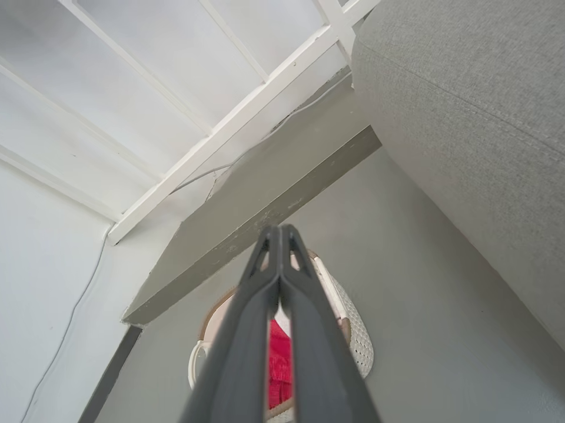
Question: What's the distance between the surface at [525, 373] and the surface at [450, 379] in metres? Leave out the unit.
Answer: 0.085

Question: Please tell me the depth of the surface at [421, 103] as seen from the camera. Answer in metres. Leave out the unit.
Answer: 0.277

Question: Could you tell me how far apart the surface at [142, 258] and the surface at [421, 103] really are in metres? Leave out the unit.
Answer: 0.906

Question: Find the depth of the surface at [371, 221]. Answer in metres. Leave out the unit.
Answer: 0.600

